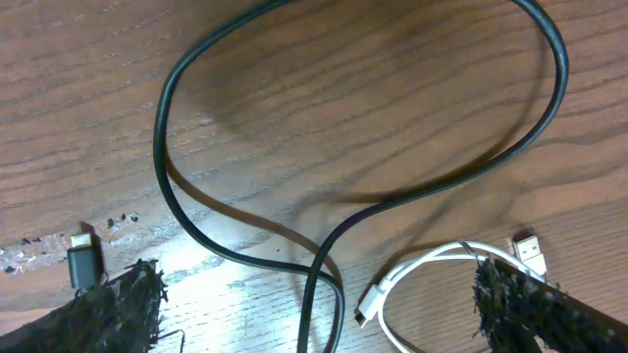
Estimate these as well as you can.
> Going 130 millimetres along the direction the fingers point: short of the small black plug @ (83,259) still? (yes/no)
no
> How far left/right must the TCP travel to sit in line with the small black plug @ (83,259), in millimetres? Reply in plain English.
I need to move sideways to line up with the small black plug @ (83,259), and the move is 115 millimetres left.
